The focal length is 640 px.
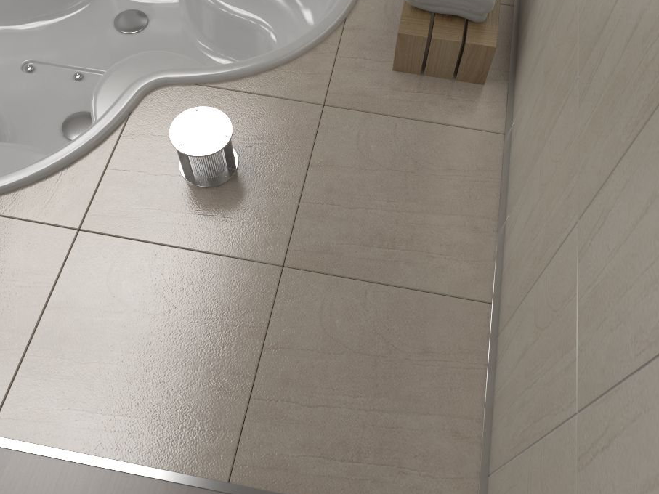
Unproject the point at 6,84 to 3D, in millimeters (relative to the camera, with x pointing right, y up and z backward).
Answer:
(-1295, 651, -2593)

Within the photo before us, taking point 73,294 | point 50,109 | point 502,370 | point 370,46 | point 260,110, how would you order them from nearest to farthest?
point 502,370, point 73,294, point 260,110, point 370,46, point 50,109

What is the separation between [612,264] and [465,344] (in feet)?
2.10

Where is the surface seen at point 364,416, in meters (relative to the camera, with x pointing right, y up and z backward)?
(0.07, -0.35, -1.35)

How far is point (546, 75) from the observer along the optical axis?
1.40 metres

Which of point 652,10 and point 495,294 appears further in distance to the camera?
point 495,294

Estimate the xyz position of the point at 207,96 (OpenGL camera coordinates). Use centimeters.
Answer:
(-33, 41, -175)

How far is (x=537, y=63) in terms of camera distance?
1.53 metres

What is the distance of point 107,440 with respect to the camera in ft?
4.31

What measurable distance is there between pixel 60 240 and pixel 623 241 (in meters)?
1.24

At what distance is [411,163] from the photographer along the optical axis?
1659mm

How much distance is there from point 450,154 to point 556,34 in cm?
40

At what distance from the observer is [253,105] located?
1.74 meters

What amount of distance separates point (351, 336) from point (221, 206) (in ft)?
1.51

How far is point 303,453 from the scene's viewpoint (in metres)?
1.31

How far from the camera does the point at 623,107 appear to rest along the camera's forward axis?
88 cm

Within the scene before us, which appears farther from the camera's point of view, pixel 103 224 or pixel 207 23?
pixel 207 23

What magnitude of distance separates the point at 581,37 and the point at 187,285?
3.17 ft

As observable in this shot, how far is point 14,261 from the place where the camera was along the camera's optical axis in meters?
1.50

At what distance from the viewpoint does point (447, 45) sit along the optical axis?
1.69m

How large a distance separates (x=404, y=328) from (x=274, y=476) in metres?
0.42

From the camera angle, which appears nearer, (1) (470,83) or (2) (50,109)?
(1) (470,83)

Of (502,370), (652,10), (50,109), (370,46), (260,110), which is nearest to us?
(652,10)
